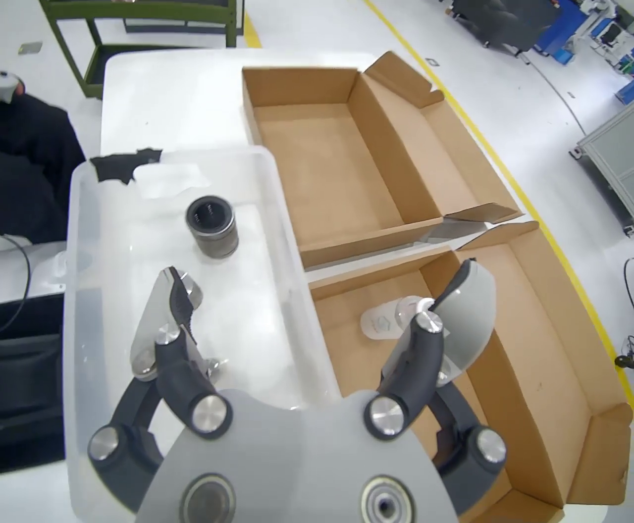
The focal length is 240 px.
the surface at <78, 118> depth (from camera): 101.9 centimeters
the surface at <472, 52> z distance from camera: 205.7 centimeters
farther object (the surface at <549, 339> | the surface at <144, 92>): the surface at <144, 92>
